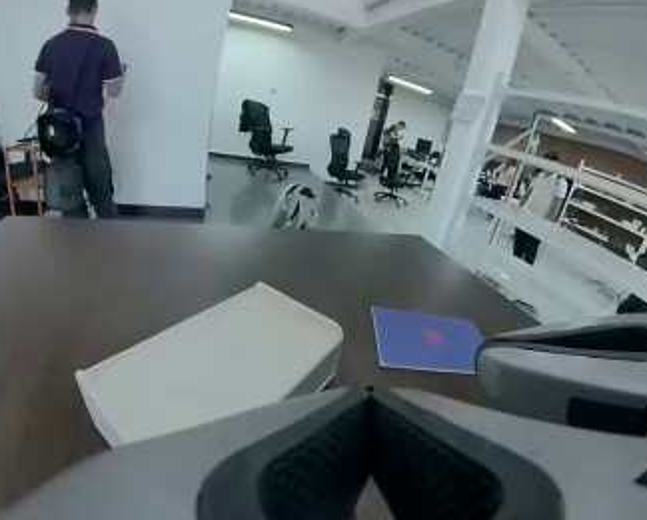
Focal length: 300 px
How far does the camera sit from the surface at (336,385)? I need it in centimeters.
37.6 cm
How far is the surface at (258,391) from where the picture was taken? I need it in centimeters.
26.5 cm
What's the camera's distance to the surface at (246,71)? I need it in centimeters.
437.0 cm
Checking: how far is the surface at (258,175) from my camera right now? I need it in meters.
4.485 m
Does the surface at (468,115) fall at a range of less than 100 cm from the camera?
no
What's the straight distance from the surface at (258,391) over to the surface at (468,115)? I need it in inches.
93.8 in
